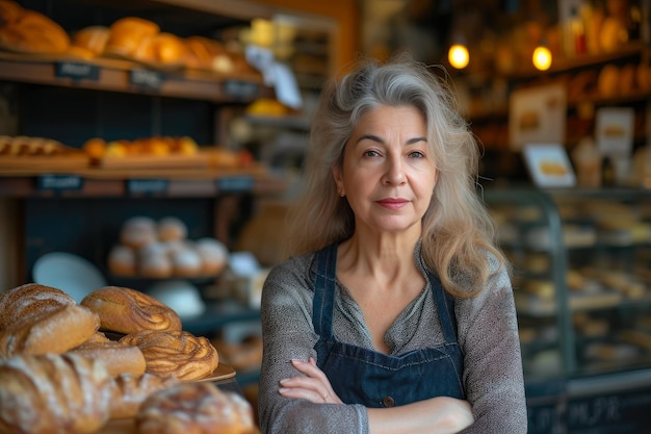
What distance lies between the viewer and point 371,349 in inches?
66.1

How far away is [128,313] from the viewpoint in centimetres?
120

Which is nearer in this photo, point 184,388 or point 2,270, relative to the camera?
point 184,388

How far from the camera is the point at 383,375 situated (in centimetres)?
164

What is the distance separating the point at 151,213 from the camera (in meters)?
3.53

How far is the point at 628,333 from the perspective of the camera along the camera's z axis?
362cm

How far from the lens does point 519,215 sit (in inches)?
139

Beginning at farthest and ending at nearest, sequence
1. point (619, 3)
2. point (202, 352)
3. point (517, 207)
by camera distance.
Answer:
1. point (619, 3)
2. point (517, 207)
3. point (202, 352)

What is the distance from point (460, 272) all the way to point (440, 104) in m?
0.41

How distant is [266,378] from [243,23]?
2.31 meters

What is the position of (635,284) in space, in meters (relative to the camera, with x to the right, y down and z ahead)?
(1.59, 0.35, 3.65)

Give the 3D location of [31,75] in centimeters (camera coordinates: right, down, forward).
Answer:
(-110, -53, 267)

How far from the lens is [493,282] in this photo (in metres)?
1.69

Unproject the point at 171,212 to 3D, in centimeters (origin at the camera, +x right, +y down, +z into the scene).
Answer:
(-78, -2, 361)

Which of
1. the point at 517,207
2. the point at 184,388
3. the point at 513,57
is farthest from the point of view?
the point at 513,57

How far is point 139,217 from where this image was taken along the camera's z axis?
347cm

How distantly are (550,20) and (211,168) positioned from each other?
3.96 m

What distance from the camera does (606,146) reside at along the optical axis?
4508mm

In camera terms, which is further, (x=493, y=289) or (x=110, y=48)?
(x=110, y=48)

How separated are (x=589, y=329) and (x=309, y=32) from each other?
3.93 m

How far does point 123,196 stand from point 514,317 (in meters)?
2.02

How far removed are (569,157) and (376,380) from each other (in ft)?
14.2

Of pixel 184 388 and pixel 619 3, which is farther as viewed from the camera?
pixel 619 3
